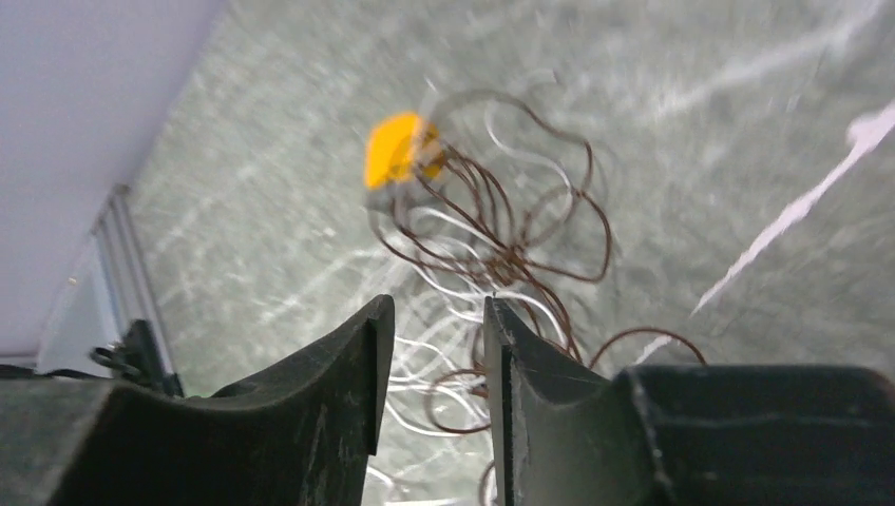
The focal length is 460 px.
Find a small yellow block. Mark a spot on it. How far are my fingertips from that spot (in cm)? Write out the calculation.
Where the fingertips would meet: pixel (438, 308), depth ≈ 14.9 cm
Small yellow block: pixel (393, 153), depth ≈ 25.8 cm
Ahead = object depth − fingertip depth = 25.8 − 14.9 = 10.9 cm
Right of the fingertips ≈ -2.9 cm
Down from the fingertips ≈ -7.4 cm
Distance = √(ahead² + right² + down²) = √(10.9² + (-2.9)² + (-7.4)²) = 13.5 cm
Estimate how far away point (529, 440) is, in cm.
7.1
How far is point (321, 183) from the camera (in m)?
0.33
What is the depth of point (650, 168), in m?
0.20
